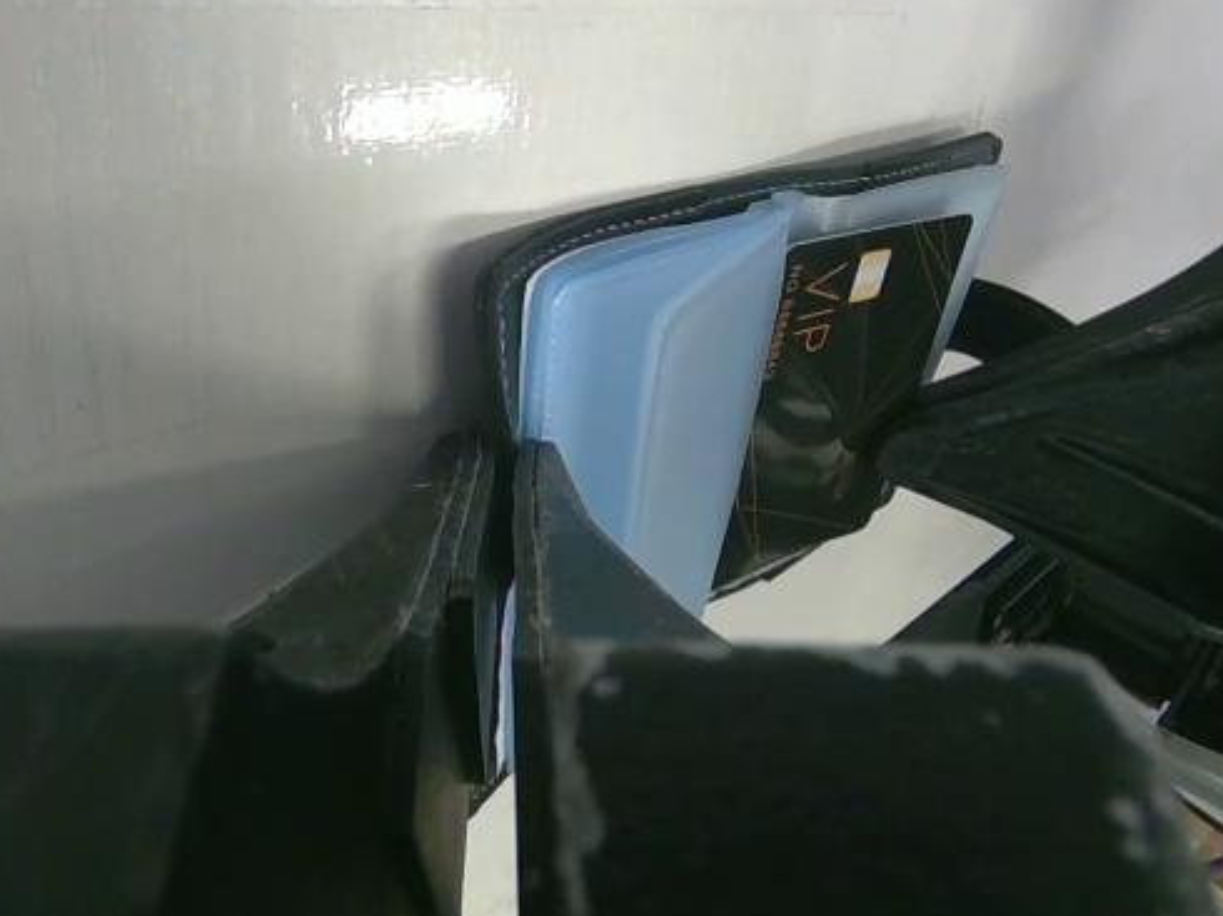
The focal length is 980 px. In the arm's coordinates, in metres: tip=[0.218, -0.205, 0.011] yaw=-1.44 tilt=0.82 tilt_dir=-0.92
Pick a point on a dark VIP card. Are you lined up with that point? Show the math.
Dark VIP card: pixel (862, 295)
Going straight down, the gripper lands at: (483, 430)
Error right in the picture ≈ 0.083 m
Error up in the picture ≈ 0.001 m
Picture right, in the arm's axes = (cos(yaw), sin(yaw)) = (cos(-1.44), sin(-1.44)) = (0.130, -0.991)
Picture up, in the arm's axes = (-sin(yaw), cos(yaw)) = (0.991, 0.130)
Move = error right * picture right + error up * picture up = 0.083 * (0.130, -0.991) + 0.001 * (0.991, 0.130) = (0.012, -0.082) m
Target = tip + move = (0.218, -0.205) + (0.012, -0.082) = (0.230, -0.287) m
Length of the move = sqrt(0.012^2 + (-0.082)^2) = 0.083 m
Lined up (within 0.02 m)? 0.083 >= 0.02, so no
